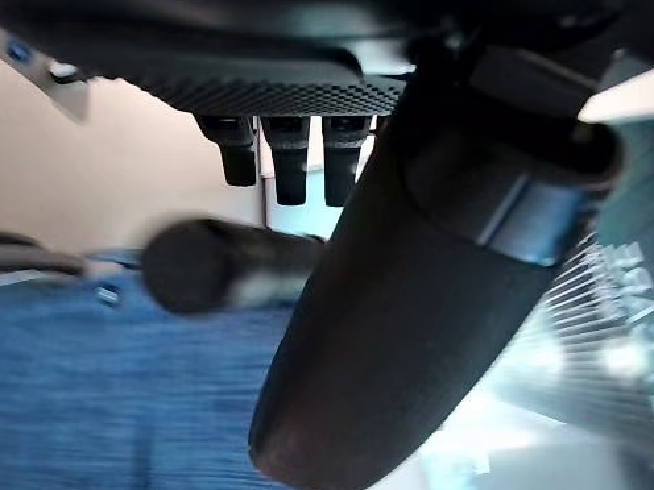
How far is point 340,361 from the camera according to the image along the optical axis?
0.064 m

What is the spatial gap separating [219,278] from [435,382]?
7.6 cm

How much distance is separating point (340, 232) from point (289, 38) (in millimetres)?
28

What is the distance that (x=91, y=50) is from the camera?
0.051 metres

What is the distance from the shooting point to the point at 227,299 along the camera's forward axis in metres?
0.122

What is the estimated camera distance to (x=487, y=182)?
0.050m

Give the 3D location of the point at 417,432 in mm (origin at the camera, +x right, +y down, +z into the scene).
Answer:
(16, 33, 71)

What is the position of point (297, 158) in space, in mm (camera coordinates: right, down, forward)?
(-11, -31, 144)

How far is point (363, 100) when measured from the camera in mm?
74

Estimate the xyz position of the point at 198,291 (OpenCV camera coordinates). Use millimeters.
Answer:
(-39, 14, 120)

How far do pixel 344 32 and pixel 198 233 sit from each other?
0.281 feet

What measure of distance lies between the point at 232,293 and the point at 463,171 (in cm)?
8.8

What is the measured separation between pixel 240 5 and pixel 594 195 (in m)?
0.048

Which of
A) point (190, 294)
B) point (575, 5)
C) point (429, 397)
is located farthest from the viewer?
point (190, 294)

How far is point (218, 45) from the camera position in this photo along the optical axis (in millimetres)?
51

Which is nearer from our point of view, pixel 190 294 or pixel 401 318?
pixel 401 318

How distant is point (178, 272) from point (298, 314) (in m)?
0.065

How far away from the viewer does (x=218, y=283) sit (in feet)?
0.393

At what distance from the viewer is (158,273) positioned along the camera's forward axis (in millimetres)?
121

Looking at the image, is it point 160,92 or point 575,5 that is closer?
point 575,5

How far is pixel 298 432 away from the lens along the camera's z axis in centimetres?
7.2

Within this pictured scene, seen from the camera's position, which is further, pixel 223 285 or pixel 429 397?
pixel 223 285

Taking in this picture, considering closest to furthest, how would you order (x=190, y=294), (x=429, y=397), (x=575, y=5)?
1. (x=575, y=5)
2. (x=429, y=397)
3. (x=190, y=294)
